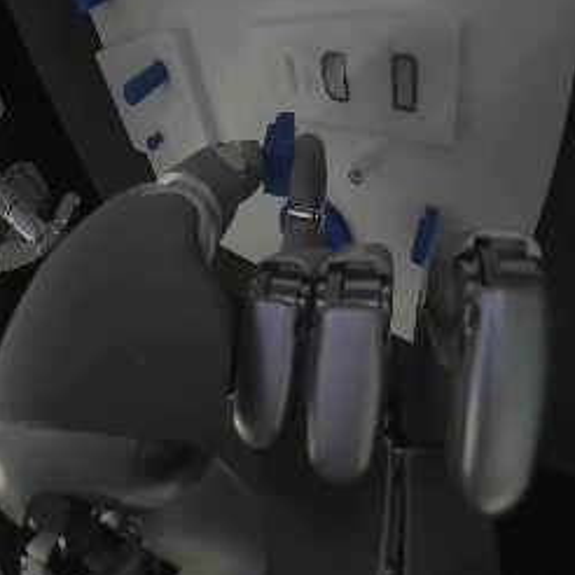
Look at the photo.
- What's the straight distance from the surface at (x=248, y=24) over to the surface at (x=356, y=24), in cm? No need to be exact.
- approx 7cm
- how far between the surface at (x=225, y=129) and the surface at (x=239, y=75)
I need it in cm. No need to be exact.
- Somewhere around 5cm.
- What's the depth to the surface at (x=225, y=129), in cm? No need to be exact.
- Roughly 23cm.
